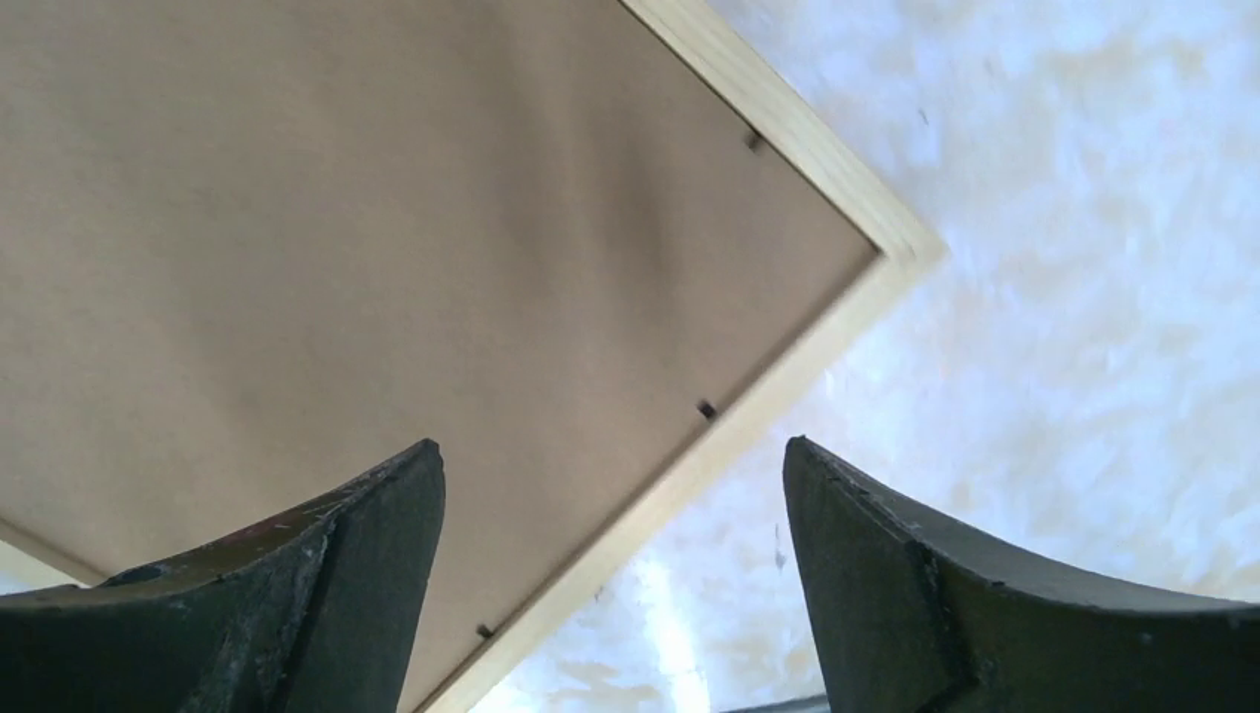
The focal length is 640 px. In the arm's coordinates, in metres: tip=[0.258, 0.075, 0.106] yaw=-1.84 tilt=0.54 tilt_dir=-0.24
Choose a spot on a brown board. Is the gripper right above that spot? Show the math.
Brown board: at (395, 222)
Going straight down, the gripper lands at: (623, 332)
Error right in the image ≈ -0.080 m
Error up in the image ≈ 0.040 m
Image right, in the arm's axes = (cos(yaw), sin(yaw)) = (cos(-1.84), sin(-1.84)) = (-0.266, -0.964)
Image up, in the arm's axes = (-sin(yaw), cos(yaw)) = (0.964, -0.266)
Move = error right × image right + error up × image up = -0.080 × (-0.266, -0.964) + 0.040 × (0.964, -0.266) = (0.060, 0.066) m
Goal = tip + move = (0.258, 0.075) + (0.060, 0.066) = (0.318, 0.141) m
Length of the move = √(0.060² + 0.066²) = 0.089 m
Lined up (within 0.02 m)? 0.089 ≥ 0.02, so no
